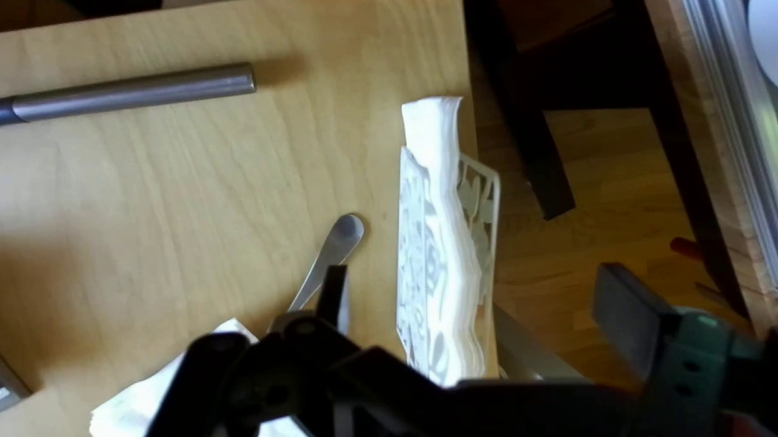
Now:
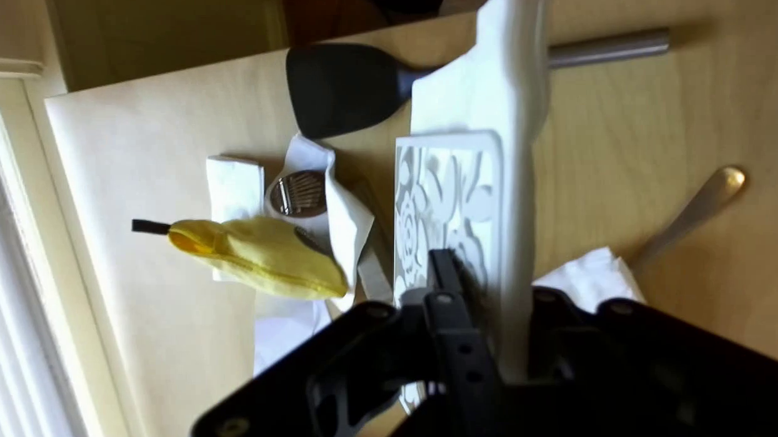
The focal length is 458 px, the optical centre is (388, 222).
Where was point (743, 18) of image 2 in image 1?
[331, 56]
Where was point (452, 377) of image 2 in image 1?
on the gripper
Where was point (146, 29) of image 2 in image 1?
out of view
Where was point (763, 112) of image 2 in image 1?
[368, 156]
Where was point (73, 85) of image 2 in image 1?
out of view
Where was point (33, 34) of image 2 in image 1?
out of view
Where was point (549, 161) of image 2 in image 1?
[162, 219]
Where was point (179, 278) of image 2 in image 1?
out of view
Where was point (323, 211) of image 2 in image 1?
out of view
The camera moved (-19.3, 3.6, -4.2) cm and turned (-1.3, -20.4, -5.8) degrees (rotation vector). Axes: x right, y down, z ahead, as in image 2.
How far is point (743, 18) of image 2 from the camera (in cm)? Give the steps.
Same point in image 1: (331, 56)
Lens distortion: small
Corrected for the turn = (331, 56) rotated by (1.3, 20.4, 5.8) degrees = (515, 43)
Disparity in x = 515 - 743 = -228 px
Pixels from centre = 515 - 388 = 127 px
Depth = (focal length * move right - pixels from centre * move ahead) / disparity = (458 * (-19.3) - 127 * (-4.2)) / (-228) = (-8839.4 - (-533.4)) / (-228) = -8306 / (-228) = 36.4 cm
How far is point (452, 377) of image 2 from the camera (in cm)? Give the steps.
Same point in image 1: it moves with the camera, so can't triangulate
Depth ≈ 8.8 cm
